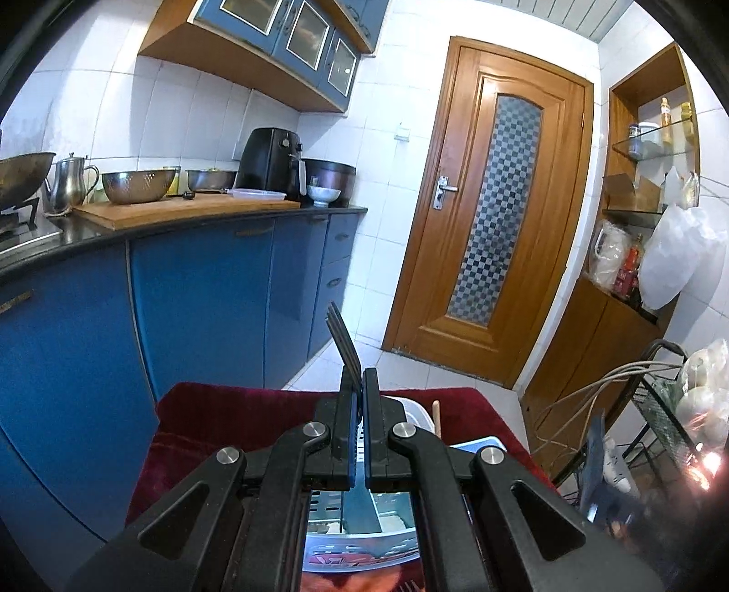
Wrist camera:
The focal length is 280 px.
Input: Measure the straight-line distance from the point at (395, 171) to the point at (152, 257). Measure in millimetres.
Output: Approx. 1277 millimetres.
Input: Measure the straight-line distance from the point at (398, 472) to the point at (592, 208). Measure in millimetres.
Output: Approx. 1647 millimetres.
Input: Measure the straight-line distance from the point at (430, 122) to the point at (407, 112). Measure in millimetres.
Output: Approx. 137 millimetres.
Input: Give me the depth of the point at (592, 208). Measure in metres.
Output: Approx. 1.048 metres.
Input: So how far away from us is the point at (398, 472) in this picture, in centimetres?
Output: Approx. 6.8 centimetres.
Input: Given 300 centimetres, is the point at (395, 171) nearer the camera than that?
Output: Yes.
